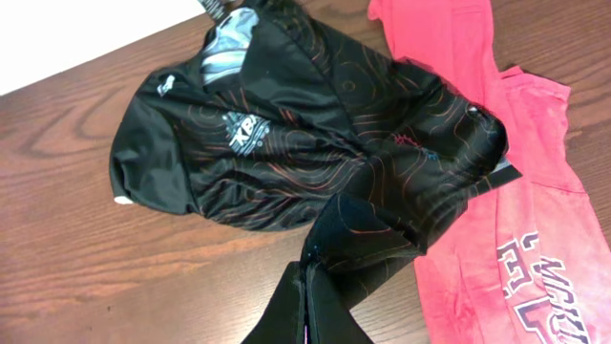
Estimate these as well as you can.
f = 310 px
jersey pixel: [278, 135]
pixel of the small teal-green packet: small teal-green packet not visible
distance from the red T-shirt @ [516, 240] to the spot at [450, 328] (millimeters): 125
